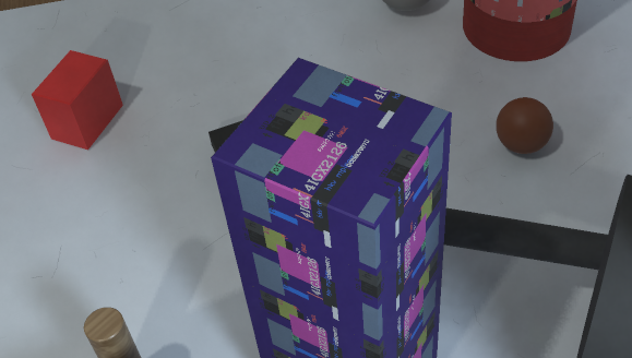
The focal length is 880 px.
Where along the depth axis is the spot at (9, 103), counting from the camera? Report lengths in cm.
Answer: 69.8
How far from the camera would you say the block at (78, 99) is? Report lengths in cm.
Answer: 62.9
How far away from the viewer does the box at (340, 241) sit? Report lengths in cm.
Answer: 35.4
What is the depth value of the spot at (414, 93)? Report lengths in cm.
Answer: 67.3
